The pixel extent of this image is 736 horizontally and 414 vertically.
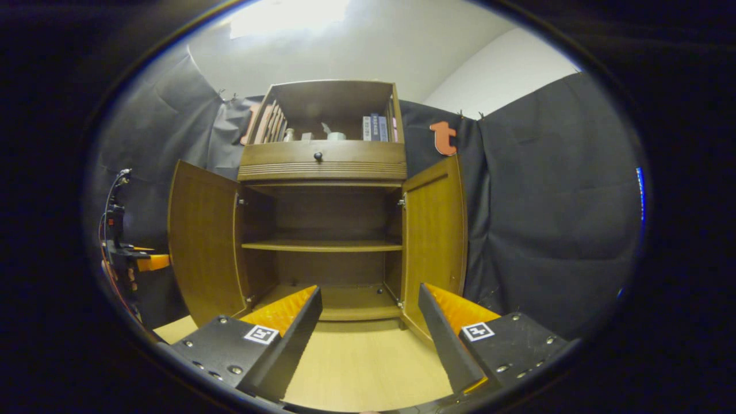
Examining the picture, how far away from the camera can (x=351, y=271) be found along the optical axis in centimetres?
89.4

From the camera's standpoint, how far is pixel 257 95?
843mm

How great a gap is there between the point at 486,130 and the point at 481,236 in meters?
0.897

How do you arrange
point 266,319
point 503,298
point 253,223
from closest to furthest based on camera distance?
point 266,319
point 253,223
point 503,298

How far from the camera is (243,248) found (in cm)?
50.7

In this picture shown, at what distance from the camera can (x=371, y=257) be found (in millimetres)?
918

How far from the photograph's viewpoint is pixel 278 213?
832mm

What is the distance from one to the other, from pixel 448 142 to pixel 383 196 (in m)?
0.653

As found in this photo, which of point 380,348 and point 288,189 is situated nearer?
point 380,348

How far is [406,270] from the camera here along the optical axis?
1.732ft

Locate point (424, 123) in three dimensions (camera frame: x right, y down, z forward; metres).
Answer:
(0.381, -0.684, 1.090)

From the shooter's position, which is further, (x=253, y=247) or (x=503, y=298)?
(x=503, y=298)

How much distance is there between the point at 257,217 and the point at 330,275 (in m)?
0.489

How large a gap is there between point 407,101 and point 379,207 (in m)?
0.919

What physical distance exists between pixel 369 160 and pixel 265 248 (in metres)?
0.453

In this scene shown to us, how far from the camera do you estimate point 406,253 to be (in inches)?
21.02

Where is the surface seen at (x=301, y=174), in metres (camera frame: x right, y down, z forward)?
(-0.203, -0.127, 0.525)

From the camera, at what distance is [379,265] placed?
922 mm

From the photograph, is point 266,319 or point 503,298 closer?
point 266,319

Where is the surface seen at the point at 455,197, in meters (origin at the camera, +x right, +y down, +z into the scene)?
(0.156, -0.028, 0.306)

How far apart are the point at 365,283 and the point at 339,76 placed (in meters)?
2.640

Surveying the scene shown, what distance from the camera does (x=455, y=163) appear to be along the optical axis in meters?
0.302

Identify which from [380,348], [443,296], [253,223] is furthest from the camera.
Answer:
[253,223]
